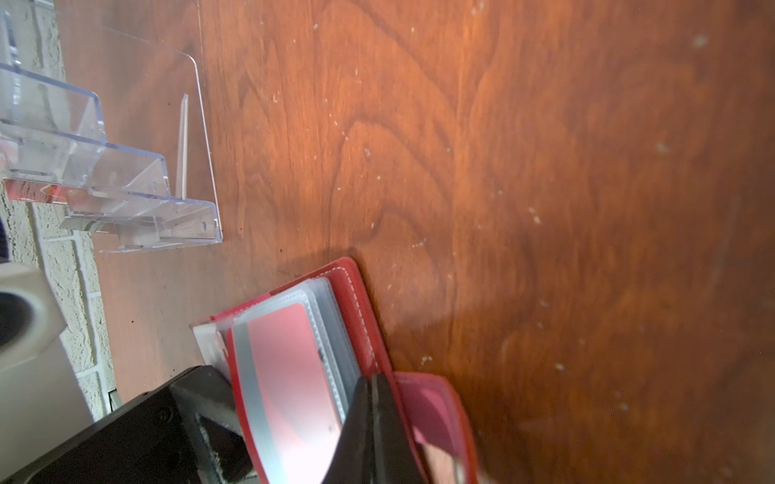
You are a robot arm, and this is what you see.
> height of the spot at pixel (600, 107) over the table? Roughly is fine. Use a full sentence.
Measured up from the table, the spot at pixel (600, 107) is at 0.00 m.
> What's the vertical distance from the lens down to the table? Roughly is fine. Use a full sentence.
The camera is 0.07 m above the table.
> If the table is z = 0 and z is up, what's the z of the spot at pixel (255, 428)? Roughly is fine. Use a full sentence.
The spot at pixel (255, 428) is 0.03 m above the table.
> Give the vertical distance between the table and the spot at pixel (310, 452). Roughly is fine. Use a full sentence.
The spot at pixel (310, 452) is 0.02 m above the table.
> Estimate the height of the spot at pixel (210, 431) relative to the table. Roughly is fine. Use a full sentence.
The spot at pixel (210, 431) is 0.03 m above the table.
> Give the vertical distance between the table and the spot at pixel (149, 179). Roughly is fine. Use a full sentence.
The spot at pixel (149, 179) is 0.03 m above the table.
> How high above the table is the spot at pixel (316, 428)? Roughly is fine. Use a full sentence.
Relative to the table, the height of the spot at pixel (316, 428) is 0.02 m.
